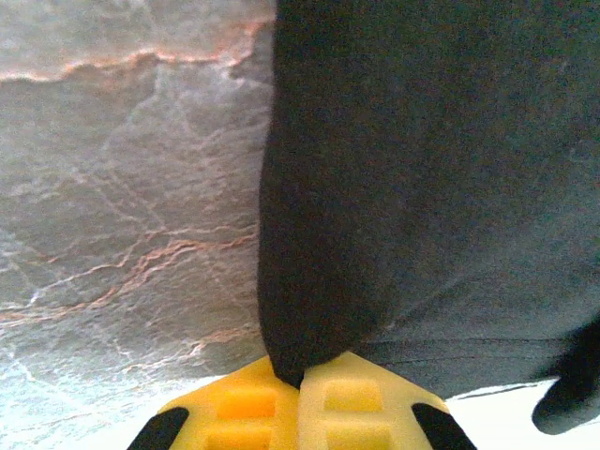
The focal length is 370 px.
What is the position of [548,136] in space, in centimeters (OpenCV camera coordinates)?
(4.9, -1.7, 7.1)

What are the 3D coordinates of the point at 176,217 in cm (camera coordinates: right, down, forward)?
(-2.0, -0.2, 6.3)

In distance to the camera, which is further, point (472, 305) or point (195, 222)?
point (472, 305)

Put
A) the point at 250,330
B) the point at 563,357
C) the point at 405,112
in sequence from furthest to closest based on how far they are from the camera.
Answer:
1. the point at 563,357
2. the point at 250,330
3. the point at 405,112

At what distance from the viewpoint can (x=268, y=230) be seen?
2.74 inches

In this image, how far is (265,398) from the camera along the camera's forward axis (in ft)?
0.23

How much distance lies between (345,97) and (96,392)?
90 mm

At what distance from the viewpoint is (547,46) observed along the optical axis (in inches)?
2.32

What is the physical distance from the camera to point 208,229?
66 millimetres

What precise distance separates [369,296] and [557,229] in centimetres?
5.0

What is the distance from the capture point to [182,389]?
98 millimetres

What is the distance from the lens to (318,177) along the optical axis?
0.211 ft

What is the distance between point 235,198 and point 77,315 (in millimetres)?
41

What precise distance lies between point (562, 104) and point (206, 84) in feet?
0.21

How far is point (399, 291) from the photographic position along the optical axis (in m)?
0.09

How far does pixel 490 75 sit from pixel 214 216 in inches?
2.06

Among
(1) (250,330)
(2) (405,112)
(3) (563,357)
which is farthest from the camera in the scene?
(3) (563,357)

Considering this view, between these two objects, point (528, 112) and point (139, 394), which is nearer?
point (528, 112)

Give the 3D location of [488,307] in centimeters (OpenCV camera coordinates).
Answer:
(5.5, 2.3, 10.4)

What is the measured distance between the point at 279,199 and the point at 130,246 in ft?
0.09

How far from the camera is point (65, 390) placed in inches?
3.41

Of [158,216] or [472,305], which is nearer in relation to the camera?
[158,216]

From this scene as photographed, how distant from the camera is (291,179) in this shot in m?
0.06
